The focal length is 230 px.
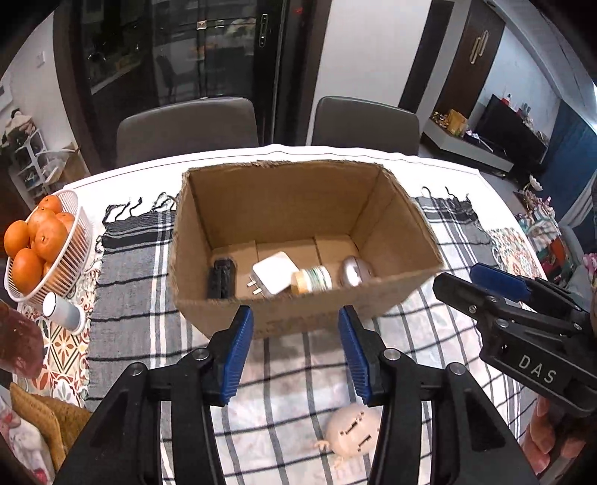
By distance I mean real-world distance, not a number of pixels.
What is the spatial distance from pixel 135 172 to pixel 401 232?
0.558 m

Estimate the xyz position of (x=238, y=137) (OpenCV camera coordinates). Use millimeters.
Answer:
(-138, -279, 485)

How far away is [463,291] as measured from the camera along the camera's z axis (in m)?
0.107

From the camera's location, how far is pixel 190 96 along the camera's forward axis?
1.039m

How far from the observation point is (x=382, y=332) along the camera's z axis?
0.965 feet

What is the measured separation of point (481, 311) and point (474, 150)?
121.75 inches

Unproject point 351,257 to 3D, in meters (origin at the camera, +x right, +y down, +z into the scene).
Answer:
(0.076, 0.005, 0.310)

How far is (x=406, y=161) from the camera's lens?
0.567m

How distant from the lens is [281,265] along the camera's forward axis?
0.970 ft

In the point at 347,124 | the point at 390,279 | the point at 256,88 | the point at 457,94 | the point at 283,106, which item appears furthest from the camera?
the point at 457,94

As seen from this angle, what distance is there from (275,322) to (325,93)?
1352mm

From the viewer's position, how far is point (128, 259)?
0.996ft

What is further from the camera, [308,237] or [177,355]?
[308,237]

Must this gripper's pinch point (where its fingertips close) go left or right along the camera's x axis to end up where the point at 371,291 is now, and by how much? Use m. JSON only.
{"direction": "right", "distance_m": 0.061}

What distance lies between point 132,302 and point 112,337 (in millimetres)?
65

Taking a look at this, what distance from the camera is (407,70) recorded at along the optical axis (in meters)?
0.963

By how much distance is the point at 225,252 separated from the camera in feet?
1.054

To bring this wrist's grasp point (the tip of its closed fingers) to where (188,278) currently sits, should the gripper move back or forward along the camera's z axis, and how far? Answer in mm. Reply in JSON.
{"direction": "forward", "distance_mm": 49}

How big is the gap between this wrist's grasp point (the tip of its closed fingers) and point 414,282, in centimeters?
12.4

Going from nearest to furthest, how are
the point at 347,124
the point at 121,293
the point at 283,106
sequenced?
the point at 121,293 < the point at 347,124 < the point at 283,106

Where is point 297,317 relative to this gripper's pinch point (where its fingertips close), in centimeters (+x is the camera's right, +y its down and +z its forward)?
(0.2, 2.2, 7.1)

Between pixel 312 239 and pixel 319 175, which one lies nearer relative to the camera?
pixel 319 175

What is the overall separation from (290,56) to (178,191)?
1189 mm

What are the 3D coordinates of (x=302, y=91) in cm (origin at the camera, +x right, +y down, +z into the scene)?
(3.5, -92.9, 107.9)

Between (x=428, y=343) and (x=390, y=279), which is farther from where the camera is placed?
(x=428, y=343)

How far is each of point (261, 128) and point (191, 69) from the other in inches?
24.95

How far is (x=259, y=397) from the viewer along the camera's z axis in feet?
0.764
